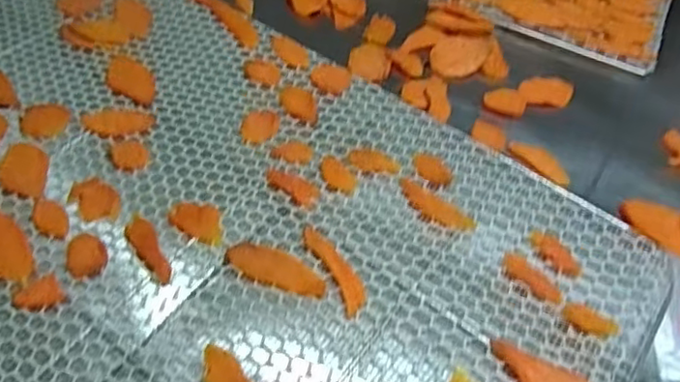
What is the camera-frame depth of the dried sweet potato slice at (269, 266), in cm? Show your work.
Edges: (225, 255), (326, 284)
Real size across the line of sight: about 12.2 cm
Size in pixels = sqrt((326 - 225)^2 + (284 - 255)^2) = 105 px
Focal length: about 620 px
Distance = focal length * real size / size in pixels = 620 * 12.2 / 105 = 72.0 cm
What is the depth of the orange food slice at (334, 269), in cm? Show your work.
Edges: (307, 226), (360, 311)
Real size across the line of sight: about 11.5 cm
Size in pixels = sqrt((360 - 307)^2 + (311 - 226)^2) = 100 px
Distance = focal length * real size / size in pixels = 620 * 11.5 / 100 = 71.3 cm
